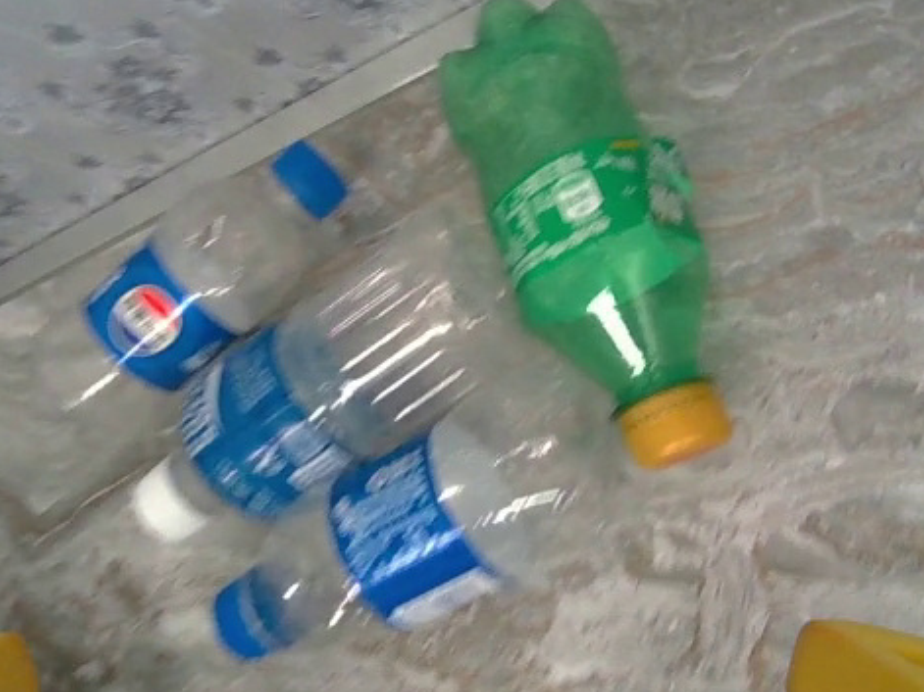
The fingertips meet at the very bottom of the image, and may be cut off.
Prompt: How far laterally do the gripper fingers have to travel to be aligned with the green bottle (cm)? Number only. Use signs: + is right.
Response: 5.1

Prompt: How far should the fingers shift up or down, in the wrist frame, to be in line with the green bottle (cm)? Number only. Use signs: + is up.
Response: 1.5

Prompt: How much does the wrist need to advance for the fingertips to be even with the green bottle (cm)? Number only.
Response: 14.7

